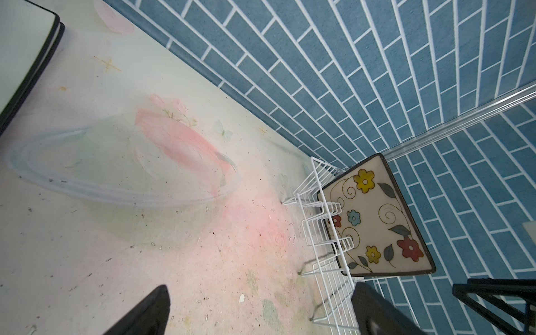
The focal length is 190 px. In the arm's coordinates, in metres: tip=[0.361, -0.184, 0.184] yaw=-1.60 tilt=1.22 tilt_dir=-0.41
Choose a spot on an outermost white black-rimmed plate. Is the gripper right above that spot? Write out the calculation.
Outermost white black-rimmed plate: at (40, 38)
Going straight down, the gripper lands at: (137, 308)
Error right in the picture ≈ -0.181 m
Error up in the picture ≈ 0.233 m
Picture right, in the arm's axes = (cos(yaw), sin(yaw)) = (cos(-1.60), sin(-1.60)) = (-0.029, -1.000)
Picture up, in the arm's axes = (-sin(yaw), cos(yaw)) = (1.000, -0.029)
Move = error right × picture right + error up × picture up = -0.181 × (-0.029, -1.000) + 0.233 × (1.000, -0.029) = (0.238, 0.174) m
New position = tip + move = (0.361, -0.184) + (0.238, 0.174) = (0.599, -0.010) m
Length of the move = √(0.238² + 0.174²) = 0.295 m
Lined up (within 0.02 m)? 0.295 ≥ 0.02, so no
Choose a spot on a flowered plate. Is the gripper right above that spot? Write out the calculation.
Flowered plate: at (389, 251)
Going straight down, the gripper lands at: (137, 308)
Error right in the picture ≈ 0.388 m
Error up in the picture ≈ 0.095 m
Picture right, in the arm's axes = (cos(yaw), sin(yaw)) = (cos(-1.60), sin(-1.60)) = (-0.029, -1.000)
Picture up, in the arm's axes = (-sin(yaw), cos(yaw)) = (1.000, -0.029)
Move = error right × picture right + error up × picture up = 0.388 × (-0.029, -1.000) + 0.095 × (1.000, -0.029) = (0.084, -0.391) m
New position = tip + move = (0.361, -0.184) + (0.084, -0.391) = (0.445, -0.575) m
Length of the move = √(0.084² + (-0.391)²) = 0.400 m
Lined up (within 0.02 m)? 0.400 ≥ 0.02, so no
